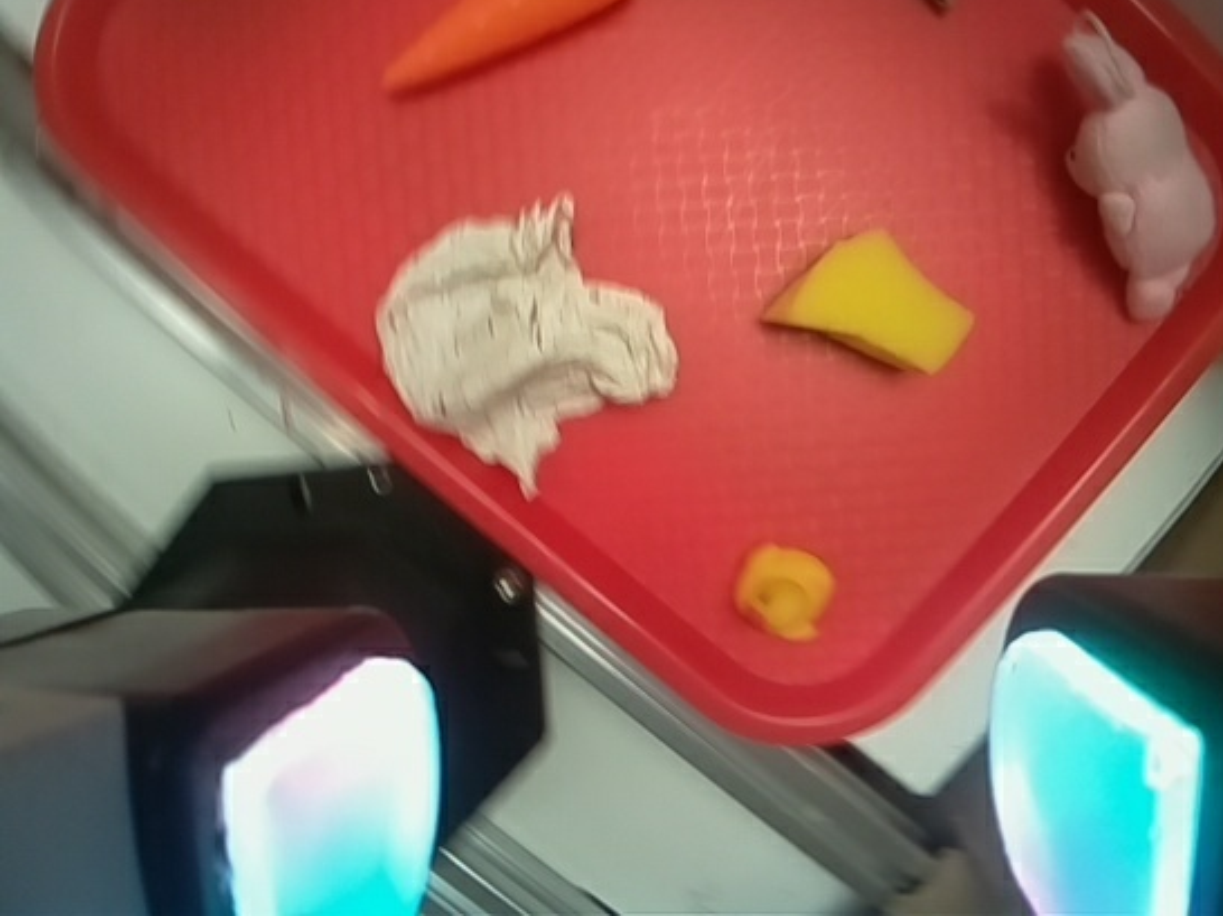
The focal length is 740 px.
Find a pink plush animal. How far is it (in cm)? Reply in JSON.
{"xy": [1132, 160], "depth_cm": 24.8}
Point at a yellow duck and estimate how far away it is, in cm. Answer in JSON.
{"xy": [785, 585], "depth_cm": 26.2}
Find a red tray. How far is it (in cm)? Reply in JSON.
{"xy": [773, 104], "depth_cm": 26.8}
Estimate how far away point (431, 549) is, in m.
0.264
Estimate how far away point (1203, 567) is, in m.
0.271
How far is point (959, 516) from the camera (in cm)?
27.8
